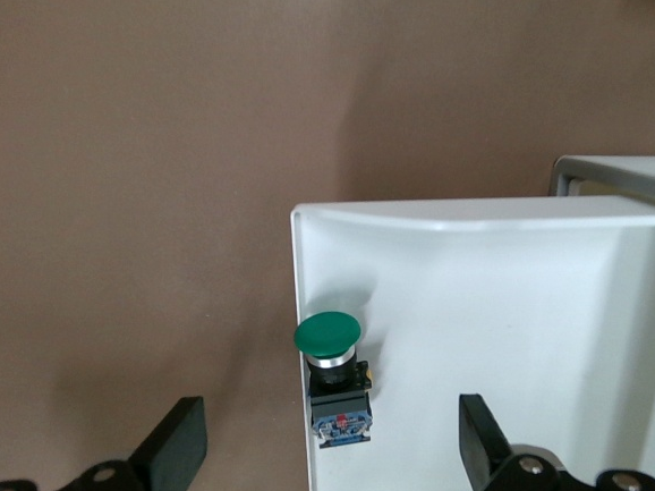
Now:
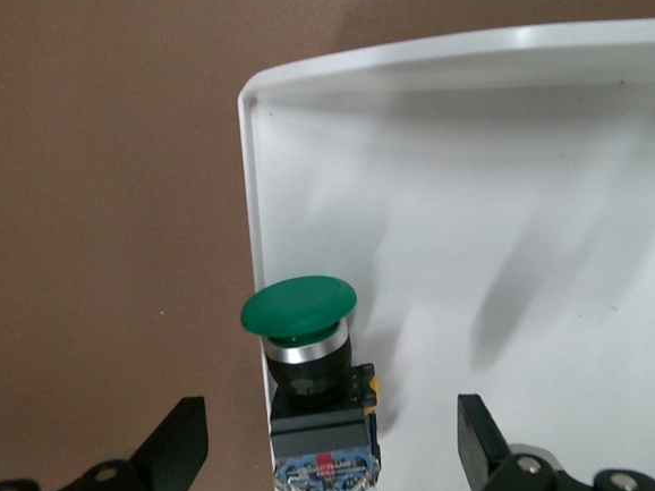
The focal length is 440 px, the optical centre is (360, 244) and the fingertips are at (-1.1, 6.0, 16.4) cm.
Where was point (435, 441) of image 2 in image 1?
[404, 403]
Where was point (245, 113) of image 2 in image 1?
[294, 221]
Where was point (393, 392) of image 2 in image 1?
[379, 375]
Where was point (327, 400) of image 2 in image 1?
[343, 385]
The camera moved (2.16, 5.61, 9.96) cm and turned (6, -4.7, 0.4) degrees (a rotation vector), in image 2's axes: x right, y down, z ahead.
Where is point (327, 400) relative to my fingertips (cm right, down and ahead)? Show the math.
In image 1: (343, 385)
Lens distortion: small
Corrected for the turn = (343, 385) rotated by (-6, 4.7, -0.4) degrees = (380, 438)
Parallax in x = 380 - 327 = 53 px
Pixels from centre = 380 - 360 = 20 px
Depth = (focal length * move right - pixels from centre * move ahead) / parallax = (440 * 2.16 - 20 * 9.96) / 53 = (950.4 - 199.2) / 53 = 751.2 / 53 = 14.2 cm
Right of the camera = (x - centre x) * depth / focal length = (327 - 360) * 14.2 / 440 = -1.1 cm
Down from the camera = (y - centre y) * depth / focal length = (400 - 244) * 14.2 / 440 = 5.0 cm
From the fingertips = (right, down, depth) - fingertips = (-1.1, 5.0, 14.2) - (-1.1, 6.0, 16.4) = (0.0, -1.0, -2.2) cm
If I closed now, would that point be between the fingertips? maybe
